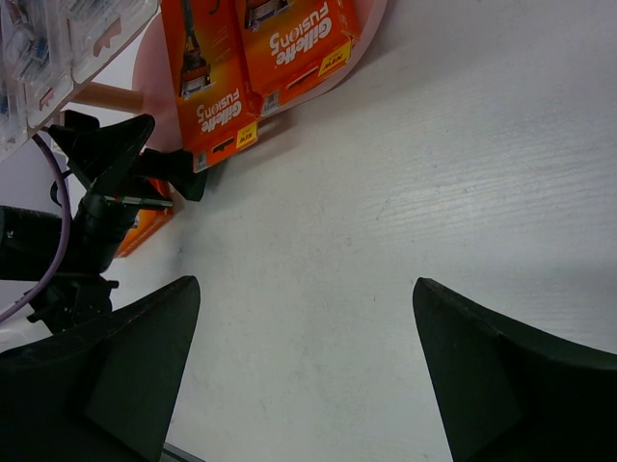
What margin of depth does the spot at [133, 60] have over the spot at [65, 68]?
13.3 inches
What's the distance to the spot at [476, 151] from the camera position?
10.4 inches
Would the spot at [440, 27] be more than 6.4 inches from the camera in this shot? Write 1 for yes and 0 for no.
1
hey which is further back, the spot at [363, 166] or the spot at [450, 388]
the spot at [363, 166]
